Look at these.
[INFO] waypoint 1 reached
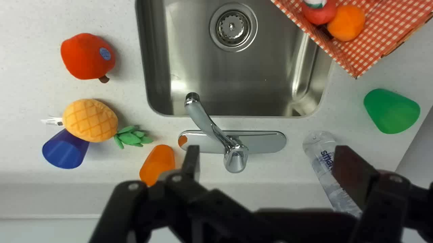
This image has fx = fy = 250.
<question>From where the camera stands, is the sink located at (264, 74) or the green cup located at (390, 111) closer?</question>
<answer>Closer: the green cup</answer>
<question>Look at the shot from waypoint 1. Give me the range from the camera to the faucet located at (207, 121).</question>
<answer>It's 406 mm away.</answer>
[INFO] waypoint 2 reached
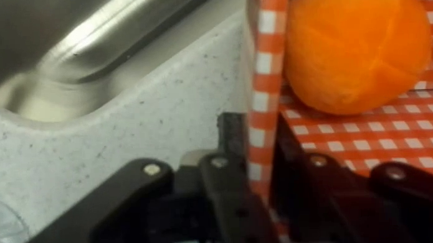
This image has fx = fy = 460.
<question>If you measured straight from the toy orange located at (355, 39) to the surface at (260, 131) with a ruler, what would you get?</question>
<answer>Close to 81 mm.</answer>
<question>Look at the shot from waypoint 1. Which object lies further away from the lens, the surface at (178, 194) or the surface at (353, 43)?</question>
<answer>The surface at (353, 43).</answer>
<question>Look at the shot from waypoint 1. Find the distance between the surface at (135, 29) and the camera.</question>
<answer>I'd estimate 454 mm.</answer>
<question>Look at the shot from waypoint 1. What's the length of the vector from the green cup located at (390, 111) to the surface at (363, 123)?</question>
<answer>~108 mm</answer>
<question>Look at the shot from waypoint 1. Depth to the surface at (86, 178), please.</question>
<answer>Its depth is about 651 mm.</answer>
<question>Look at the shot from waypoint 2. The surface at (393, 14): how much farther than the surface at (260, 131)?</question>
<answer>The surface at (393, 14) is farther by 58 mm.</answer>
